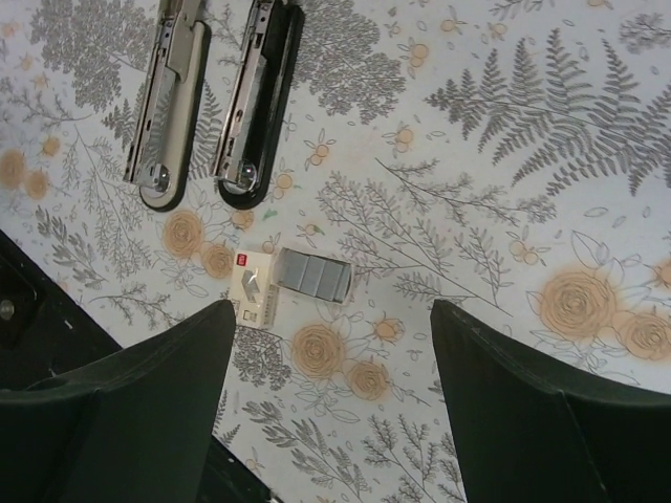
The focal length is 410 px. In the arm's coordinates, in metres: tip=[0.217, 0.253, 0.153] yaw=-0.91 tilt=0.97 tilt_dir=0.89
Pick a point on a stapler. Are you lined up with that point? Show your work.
Stapler: at (253, 125)
Going straight down, the gripper lands at: (398, 296)
Error right in the image ≈ -0.102 m
Error up in the image ≈ 0.123 m
Image right, in the arm's axes = (cos(yaw), sin(yaw)) = (cos(-0.91), sin(-0.91)) = (0.614, -0.790)
Image up, in the arm's axes = (-sin(yaw), cos(yaw)) = (0.790, 0.614)
Move = error right × image right + error up × image up = -0.102 × (0.614, -0.790) + 0.123 × (0.790, 0.614) = (0.035, 0.156) m
Goal = tip + move = (0.217, 0.253) + (0.035, 0.156) = (0.252, 0.409) m
Distance to move = √(0.035² + 0.156²) = 0.160 m
Lined up (within 0.02 m)? 0.160 ≥ 0.02, so no
